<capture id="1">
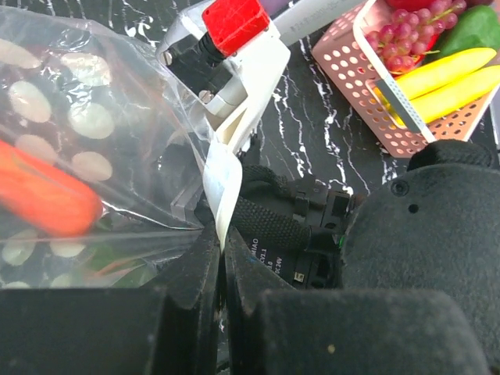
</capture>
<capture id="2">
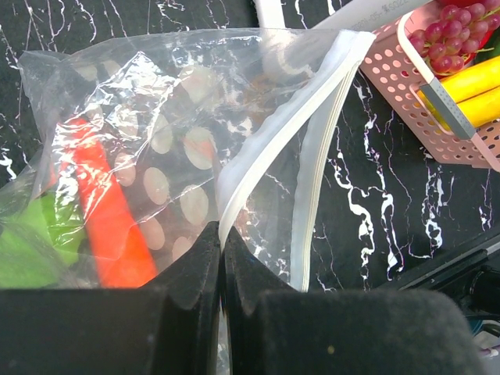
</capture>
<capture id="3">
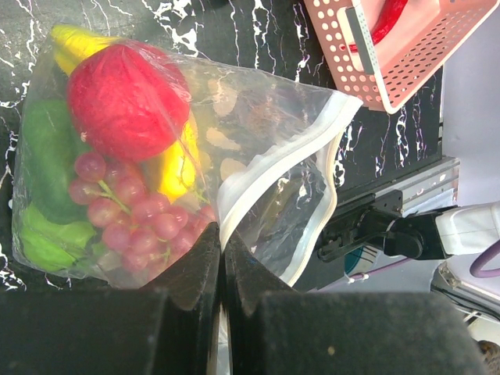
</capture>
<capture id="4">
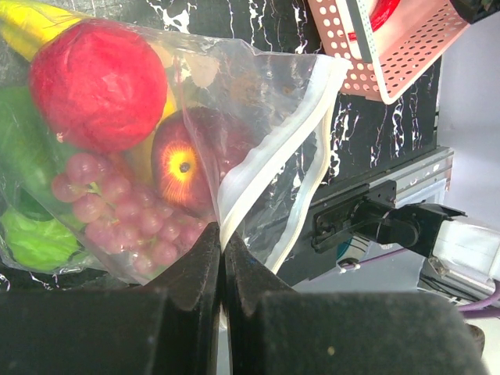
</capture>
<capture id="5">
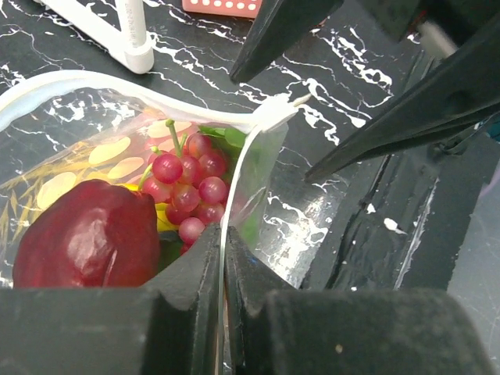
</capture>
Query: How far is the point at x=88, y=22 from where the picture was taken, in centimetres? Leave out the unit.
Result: 38.4
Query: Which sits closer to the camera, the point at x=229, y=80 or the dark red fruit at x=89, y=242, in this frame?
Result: dark red fruit at x=89, y=242
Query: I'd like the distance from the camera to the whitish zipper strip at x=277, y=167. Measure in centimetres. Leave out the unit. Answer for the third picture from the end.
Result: 12.2
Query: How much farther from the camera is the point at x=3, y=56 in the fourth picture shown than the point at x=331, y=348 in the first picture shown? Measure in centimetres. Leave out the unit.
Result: 21.5
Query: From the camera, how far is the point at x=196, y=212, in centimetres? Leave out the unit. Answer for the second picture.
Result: 24.4
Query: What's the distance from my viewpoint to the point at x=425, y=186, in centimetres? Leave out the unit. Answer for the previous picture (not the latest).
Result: 71.0
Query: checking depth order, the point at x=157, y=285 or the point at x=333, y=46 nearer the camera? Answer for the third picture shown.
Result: point at x=157, y=285
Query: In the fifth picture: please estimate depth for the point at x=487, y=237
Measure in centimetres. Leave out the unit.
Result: 42.2
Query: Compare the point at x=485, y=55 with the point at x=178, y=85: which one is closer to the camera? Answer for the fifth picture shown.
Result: point at x=485, y=55
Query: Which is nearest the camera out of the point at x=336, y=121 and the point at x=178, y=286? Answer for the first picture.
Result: point at x=178, y=286
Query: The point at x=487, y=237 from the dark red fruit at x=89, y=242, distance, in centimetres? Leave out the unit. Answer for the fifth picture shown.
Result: 45.0
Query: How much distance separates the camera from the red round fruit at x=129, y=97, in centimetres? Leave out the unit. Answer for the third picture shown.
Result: 18.4
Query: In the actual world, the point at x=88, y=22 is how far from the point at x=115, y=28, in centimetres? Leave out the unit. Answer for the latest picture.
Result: 3.8
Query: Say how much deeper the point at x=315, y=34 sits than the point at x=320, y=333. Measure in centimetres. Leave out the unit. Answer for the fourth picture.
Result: 40.6
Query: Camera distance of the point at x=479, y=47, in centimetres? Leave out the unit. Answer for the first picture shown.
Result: 44.9
